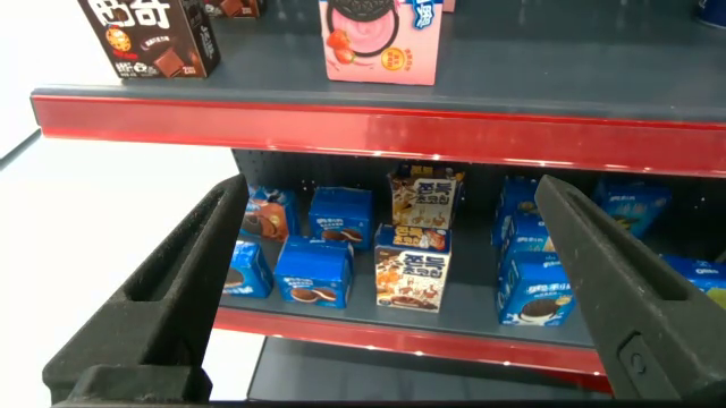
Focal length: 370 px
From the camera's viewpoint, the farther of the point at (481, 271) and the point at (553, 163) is the point at (481, 271).
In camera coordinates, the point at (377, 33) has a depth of twenty-nine centimetres.
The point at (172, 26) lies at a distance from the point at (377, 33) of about seventeen centimetres.
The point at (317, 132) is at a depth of thirty-one centimetres.
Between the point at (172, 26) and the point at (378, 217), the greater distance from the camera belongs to the point at (378, 217).
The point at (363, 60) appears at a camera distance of thirty-one centimetres.
